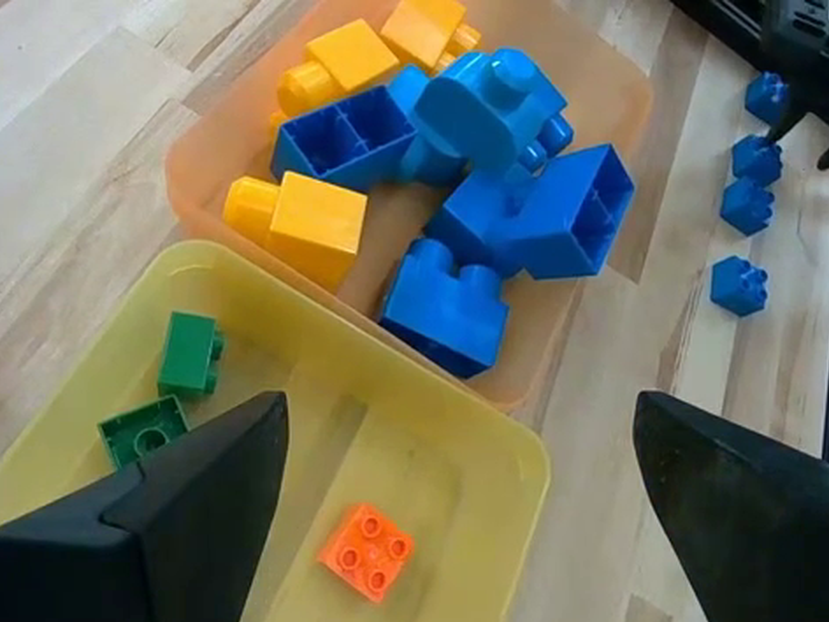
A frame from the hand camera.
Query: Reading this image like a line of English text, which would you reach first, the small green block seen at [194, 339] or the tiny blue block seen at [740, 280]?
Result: the small green block
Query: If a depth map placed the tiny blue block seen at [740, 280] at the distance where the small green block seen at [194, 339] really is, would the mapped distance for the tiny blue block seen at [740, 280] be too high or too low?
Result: too low
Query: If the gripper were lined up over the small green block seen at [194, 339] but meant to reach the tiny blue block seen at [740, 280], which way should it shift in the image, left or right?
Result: right
